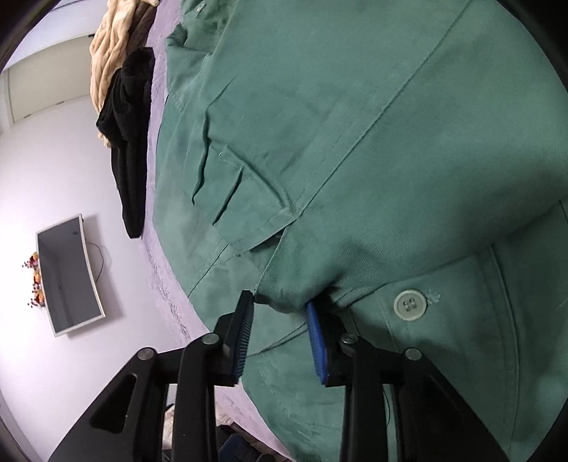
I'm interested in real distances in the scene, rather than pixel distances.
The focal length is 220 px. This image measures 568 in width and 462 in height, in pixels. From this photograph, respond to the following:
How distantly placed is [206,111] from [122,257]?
1.412m

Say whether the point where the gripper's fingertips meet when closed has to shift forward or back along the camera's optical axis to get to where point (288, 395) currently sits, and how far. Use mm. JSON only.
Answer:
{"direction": "forward", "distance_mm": 38}

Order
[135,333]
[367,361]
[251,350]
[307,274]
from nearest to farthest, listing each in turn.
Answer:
1. [367,361]
2. [307,274]
3. [251,350]
4. [135,333]

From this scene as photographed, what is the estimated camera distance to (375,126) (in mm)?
64

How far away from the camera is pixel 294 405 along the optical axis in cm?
16.4

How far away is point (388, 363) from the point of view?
0.065 meters

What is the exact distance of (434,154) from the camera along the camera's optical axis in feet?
0.170

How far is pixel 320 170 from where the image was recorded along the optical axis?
8.8 cm

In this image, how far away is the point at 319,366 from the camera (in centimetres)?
7.3

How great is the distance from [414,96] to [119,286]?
148.5 centimetres

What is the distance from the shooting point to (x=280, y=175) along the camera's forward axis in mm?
106

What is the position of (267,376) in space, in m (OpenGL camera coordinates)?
(-0.010, -0.135, -0.188)

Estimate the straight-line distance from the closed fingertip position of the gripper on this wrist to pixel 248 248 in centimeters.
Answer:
3.9

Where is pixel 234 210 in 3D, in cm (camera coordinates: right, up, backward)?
(-2.8, 2.0, -13.8)

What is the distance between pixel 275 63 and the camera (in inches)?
3.17

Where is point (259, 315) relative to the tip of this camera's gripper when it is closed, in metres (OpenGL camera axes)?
(-0.016, -0.021, -0.033)

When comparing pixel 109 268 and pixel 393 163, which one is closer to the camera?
pixel 393 163

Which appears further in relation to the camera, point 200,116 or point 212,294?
point 212,294

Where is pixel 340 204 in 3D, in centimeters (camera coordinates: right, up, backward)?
(2.5, 1.4, -8.4)

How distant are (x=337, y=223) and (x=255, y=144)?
0.061m

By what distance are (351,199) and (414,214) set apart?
0.026 m

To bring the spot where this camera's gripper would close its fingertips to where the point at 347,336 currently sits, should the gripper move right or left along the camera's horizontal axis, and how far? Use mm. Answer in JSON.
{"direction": "right", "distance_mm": 27}

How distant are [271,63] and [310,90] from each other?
3.0 cm

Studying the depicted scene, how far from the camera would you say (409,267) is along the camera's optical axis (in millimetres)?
71

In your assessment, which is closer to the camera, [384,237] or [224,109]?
[384,237]

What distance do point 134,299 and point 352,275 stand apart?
1405 millimetres

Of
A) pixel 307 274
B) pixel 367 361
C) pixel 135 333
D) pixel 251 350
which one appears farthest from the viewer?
pixel 135 333
